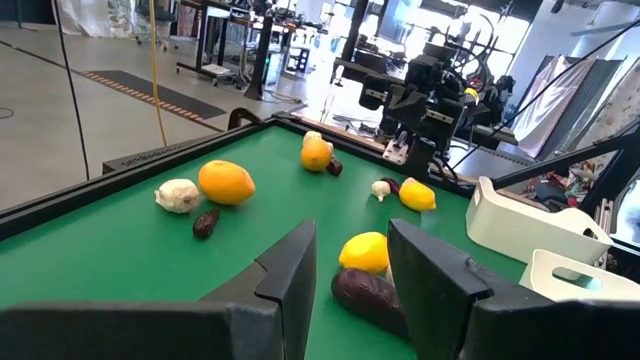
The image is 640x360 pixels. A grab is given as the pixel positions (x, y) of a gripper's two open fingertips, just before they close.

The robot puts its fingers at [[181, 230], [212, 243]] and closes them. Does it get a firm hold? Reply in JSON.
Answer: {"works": true}

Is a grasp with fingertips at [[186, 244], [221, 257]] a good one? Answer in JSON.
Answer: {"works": false, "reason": "misses"}

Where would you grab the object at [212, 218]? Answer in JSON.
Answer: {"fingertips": [[190, 221], [222, 233]]}

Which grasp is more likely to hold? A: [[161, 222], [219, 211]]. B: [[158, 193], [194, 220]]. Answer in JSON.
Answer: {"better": "B", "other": "slips"}

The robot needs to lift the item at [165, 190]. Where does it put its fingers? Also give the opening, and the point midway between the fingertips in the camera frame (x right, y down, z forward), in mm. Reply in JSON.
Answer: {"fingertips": [[145, 209], [202, 199]], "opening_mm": 71, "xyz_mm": [-186, 26, 407]}

